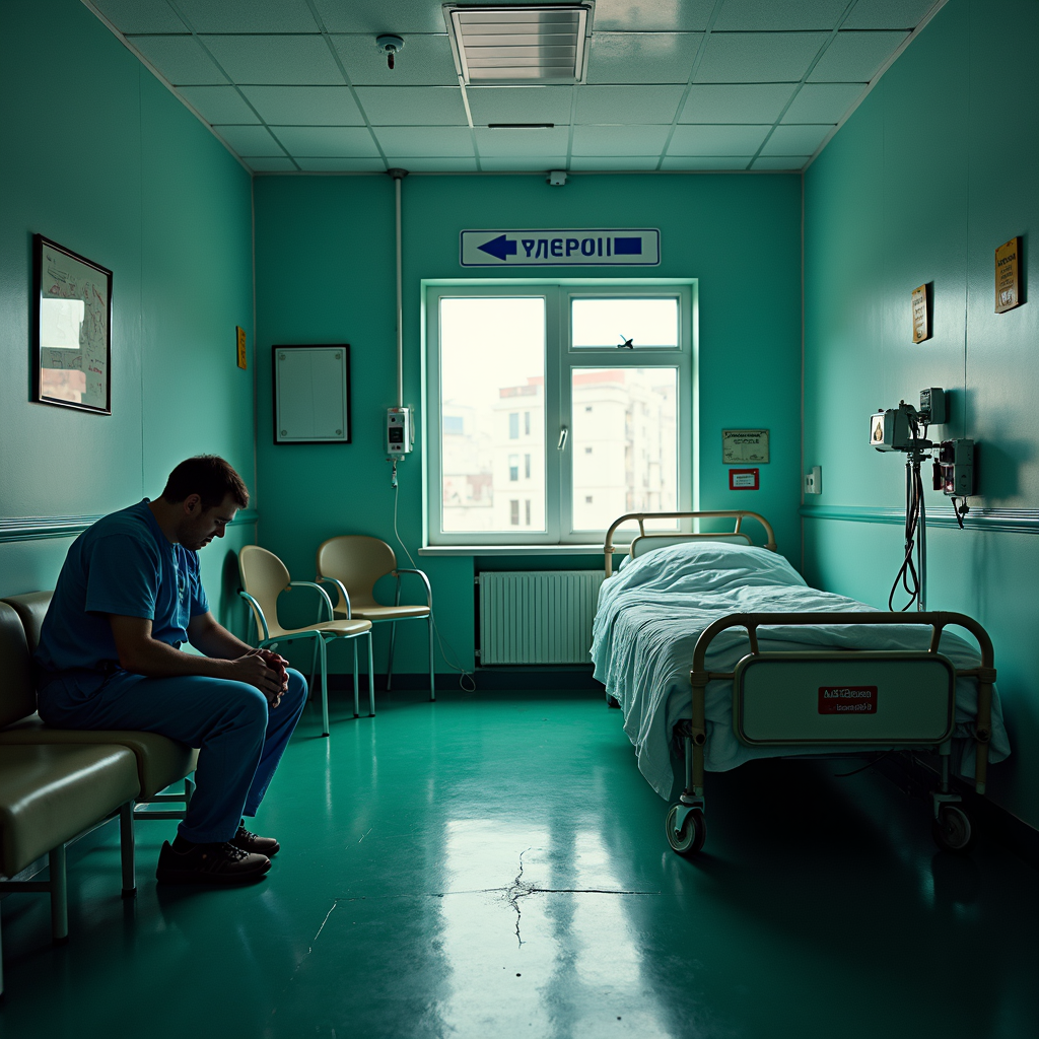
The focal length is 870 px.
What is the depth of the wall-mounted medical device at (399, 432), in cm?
502.3
